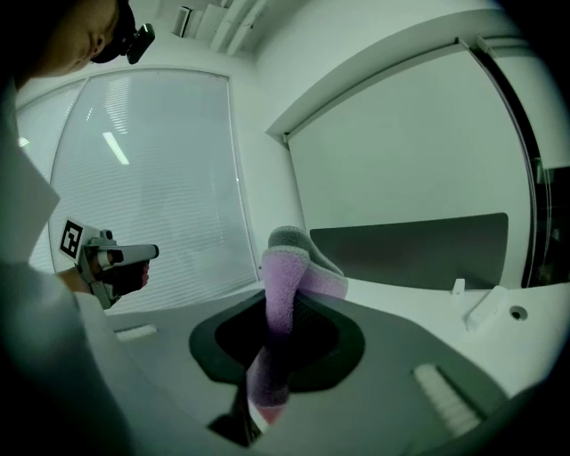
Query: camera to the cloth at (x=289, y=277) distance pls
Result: 8cm
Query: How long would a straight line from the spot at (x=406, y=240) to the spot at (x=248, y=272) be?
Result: 80cm
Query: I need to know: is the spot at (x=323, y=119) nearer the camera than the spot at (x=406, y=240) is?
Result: no
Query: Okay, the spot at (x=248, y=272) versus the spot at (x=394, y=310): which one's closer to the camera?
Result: the spot at (x=394, y=310)
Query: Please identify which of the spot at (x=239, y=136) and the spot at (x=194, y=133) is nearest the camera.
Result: the spot at (x=194, y=133)
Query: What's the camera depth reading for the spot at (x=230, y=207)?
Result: 76cm
